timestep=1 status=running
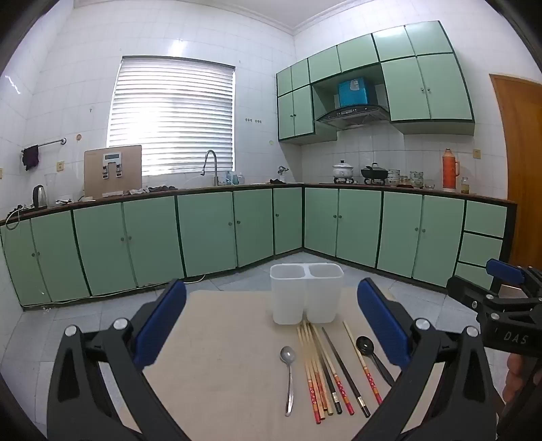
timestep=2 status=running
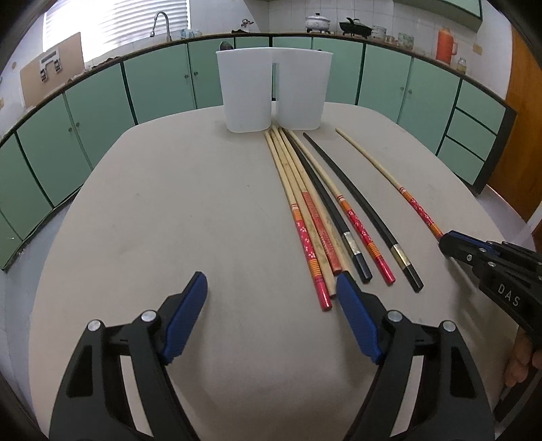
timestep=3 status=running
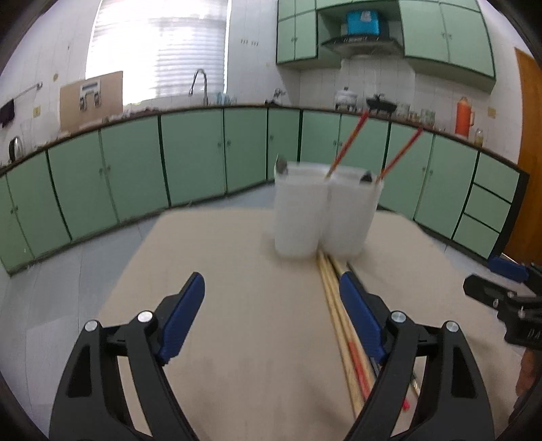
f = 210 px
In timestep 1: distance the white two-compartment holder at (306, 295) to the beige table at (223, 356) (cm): 21
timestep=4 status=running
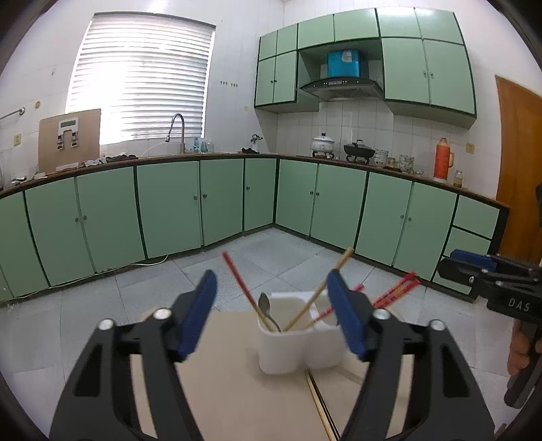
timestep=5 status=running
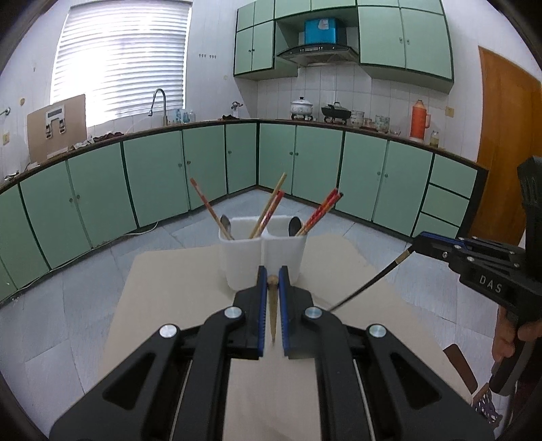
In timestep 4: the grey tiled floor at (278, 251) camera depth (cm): 179
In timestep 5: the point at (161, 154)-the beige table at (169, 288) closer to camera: beige table at (169, 288)
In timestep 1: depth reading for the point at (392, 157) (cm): 191
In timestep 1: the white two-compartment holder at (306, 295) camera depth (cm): 41
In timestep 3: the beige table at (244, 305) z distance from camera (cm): 23
